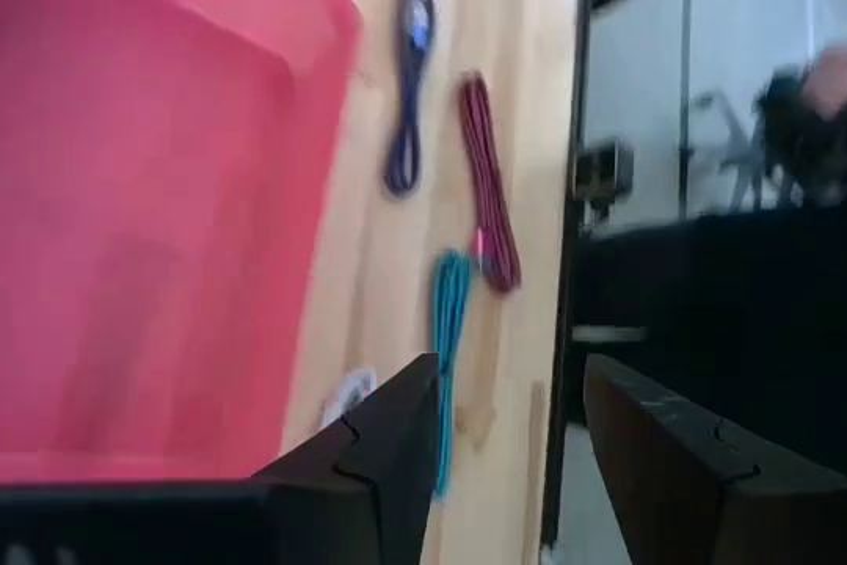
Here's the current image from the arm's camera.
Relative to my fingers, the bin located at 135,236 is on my left.
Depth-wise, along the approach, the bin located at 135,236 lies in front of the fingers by 5.0 in.
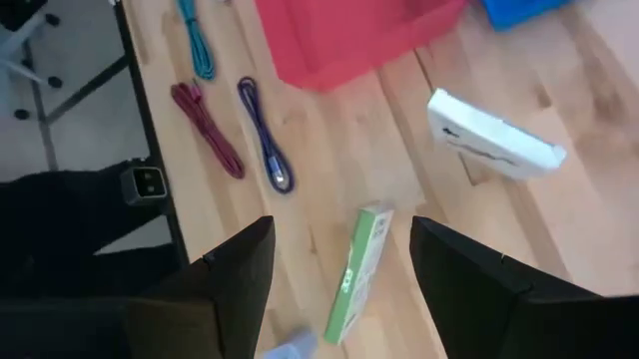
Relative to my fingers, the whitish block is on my right.
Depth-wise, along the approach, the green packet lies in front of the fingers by 4.7 in.
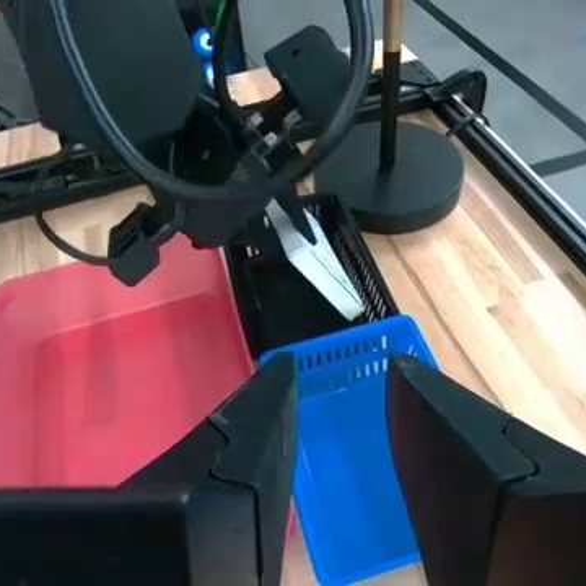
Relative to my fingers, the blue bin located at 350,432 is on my right.
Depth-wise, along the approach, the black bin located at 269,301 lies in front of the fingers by 11.7 in.
